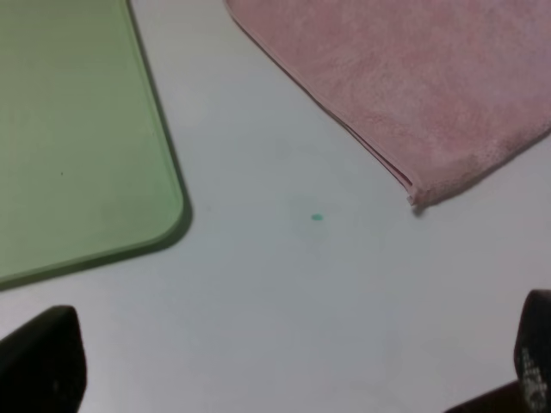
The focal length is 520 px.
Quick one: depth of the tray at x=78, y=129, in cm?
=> 44.5
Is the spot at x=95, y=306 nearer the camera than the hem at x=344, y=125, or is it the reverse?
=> spot at x=95, y=306
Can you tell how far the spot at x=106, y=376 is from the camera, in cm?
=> 10.4
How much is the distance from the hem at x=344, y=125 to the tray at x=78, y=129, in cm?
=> 22.9
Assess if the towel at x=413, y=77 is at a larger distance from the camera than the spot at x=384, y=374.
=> yes
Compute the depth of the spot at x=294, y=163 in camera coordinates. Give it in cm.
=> 44.3
